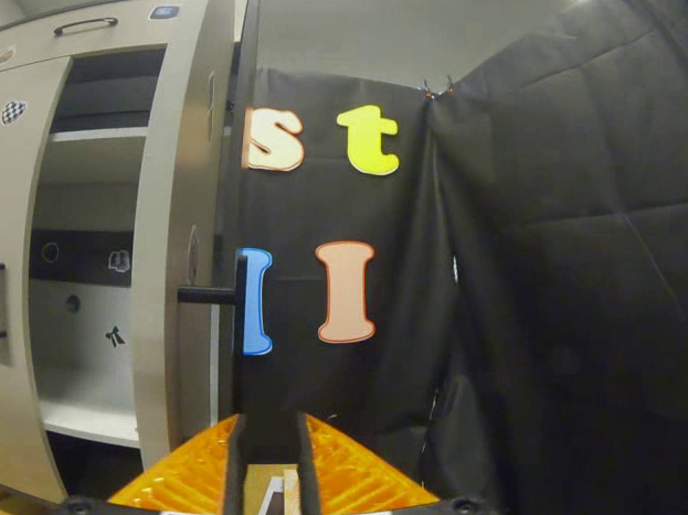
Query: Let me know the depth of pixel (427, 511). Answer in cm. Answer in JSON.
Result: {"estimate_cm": 6.1}
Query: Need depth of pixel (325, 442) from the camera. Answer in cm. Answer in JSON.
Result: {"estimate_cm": 10.1}
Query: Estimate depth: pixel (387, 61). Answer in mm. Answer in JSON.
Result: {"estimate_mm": 789}
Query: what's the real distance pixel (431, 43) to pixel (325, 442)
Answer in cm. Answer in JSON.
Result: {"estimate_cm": 111.0}
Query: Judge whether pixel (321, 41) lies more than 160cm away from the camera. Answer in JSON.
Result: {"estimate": false}
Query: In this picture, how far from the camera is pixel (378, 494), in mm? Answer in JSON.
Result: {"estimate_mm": 71}
